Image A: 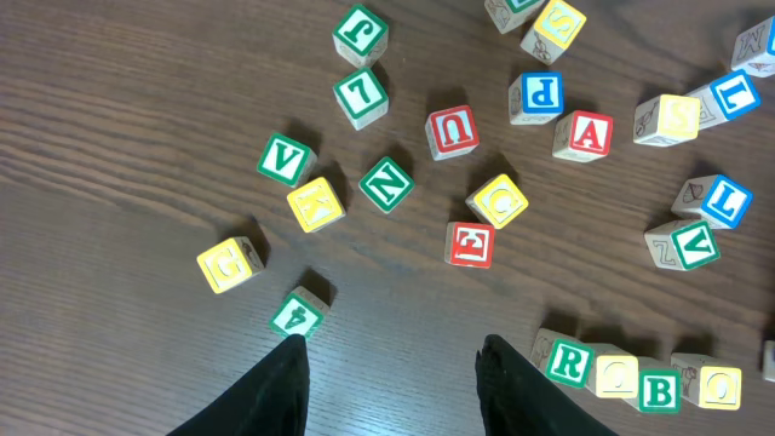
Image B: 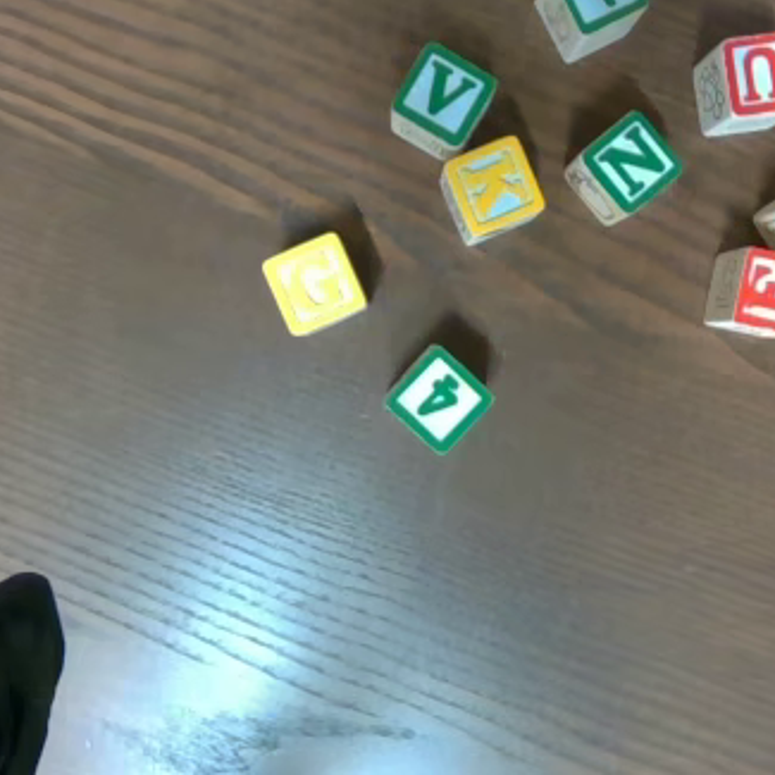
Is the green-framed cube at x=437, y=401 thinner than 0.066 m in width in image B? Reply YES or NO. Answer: YES.
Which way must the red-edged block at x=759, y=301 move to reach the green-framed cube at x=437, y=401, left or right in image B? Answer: left
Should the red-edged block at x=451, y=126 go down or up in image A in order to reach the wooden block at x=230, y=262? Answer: down
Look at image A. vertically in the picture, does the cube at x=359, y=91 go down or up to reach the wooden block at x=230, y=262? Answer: down
